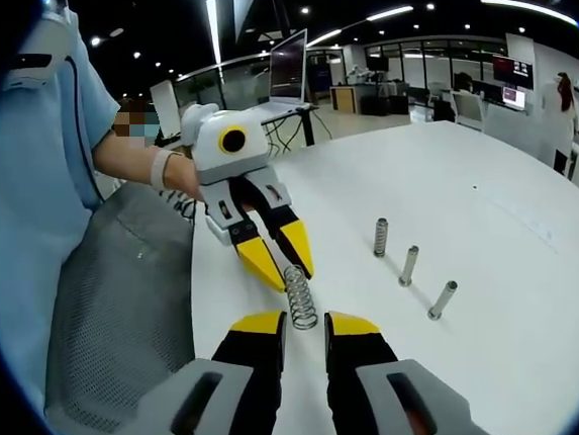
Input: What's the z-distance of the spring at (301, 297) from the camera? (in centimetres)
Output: 13.9
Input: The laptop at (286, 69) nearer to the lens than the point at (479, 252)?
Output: no
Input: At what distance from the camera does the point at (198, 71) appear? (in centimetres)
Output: 438.6
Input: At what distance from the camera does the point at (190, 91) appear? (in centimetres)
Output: 466.2
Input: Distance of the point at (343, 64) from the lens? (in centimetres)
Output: 460.3
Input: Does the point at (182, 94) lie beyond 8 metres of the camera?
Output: no
